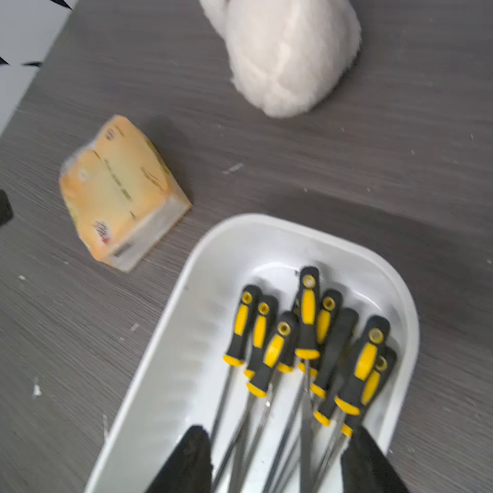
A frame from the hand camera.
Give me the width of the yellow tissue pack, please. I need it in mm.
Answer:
107
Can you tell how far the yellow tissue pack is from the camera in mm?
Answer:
332
